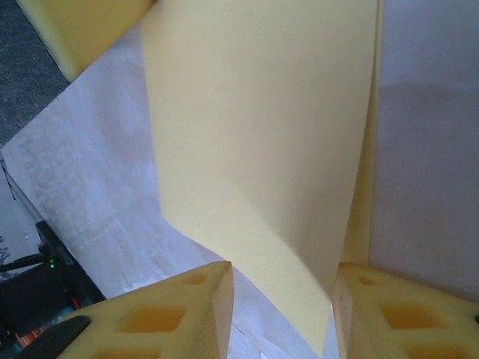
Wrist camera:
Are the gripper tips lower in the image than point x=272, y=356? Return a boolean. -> false
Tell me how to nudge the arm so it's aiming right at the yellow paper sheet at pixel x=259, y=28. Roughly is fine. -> left 0 inches; up 2 inches
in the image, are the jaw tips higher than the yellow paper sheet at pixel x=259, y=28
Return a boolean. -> false
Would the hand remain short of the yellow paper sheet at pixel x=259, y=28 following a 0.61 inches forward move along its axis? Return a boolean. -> true
